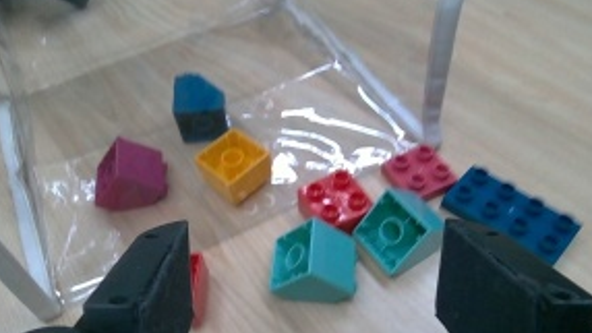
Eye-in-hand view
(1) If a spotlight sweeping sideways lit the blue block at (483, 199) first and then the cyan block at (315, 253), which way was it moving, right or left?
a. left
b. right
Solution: a
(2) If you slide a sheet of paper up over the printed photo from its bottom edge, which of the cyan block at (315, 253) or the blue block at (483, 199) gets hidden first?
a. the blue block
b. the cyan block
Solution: b
